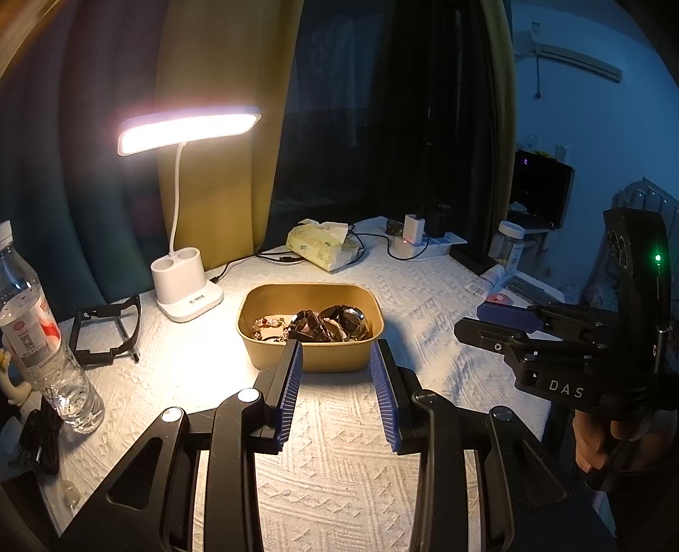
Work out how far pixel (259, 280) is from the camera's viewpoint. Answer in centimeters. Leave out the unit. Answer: 45.5
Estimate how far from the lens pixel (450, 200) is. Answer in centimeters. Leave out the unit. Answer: 101.5
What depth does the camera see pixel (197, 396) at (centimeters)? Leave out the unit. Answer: 23.4
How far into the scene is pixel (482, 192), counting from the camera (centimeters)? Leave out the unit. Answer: 91.9
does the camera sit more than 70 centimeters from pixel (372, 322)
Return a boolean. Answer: false
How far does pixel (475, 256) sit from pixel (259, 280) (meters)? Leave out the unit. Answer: 0.465
